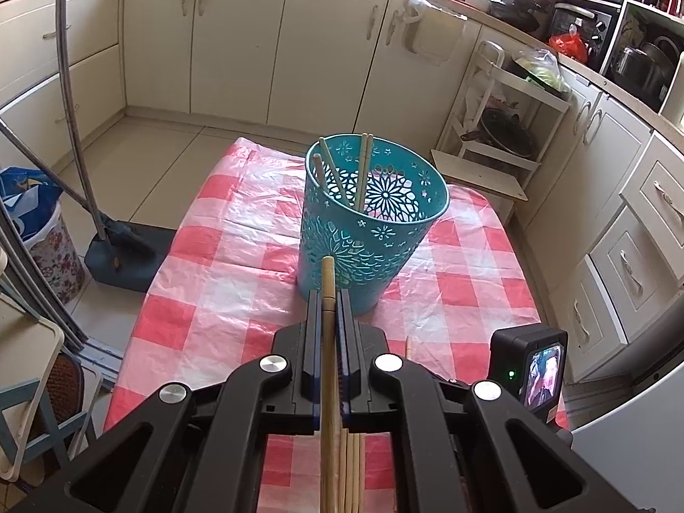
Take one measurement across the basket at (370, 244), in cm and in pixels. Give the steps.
True size ≈ 18.9 cm
Edges: (367, 310), (380, 139)
Size in pixels = √((380 - 367)² + (310 - 139)²) = 171 px
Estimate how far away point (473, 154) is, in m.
1.175
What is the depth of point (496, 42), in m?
0.985
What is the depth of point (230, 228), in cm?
41.4
